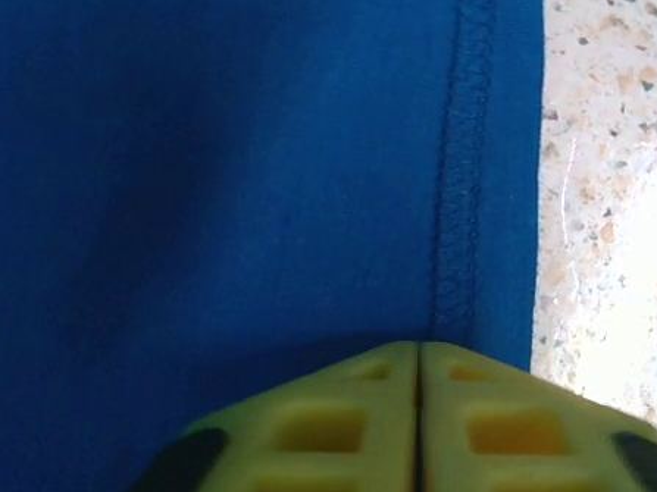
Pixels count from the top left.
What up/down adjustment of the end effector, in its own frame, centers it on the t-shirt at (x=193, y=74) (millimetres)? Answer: 44 millimetres up
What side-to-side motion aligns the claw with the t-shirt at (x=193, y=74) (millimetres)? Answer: 37 millimetres to the left
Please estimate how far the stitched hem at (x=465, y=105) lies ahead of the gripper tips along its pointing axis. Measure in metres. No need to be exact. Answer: approx. 0.02 metres
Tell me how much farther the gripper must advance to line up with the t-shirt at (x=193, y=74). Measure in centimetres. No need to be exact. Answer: approx. 2 centimetres
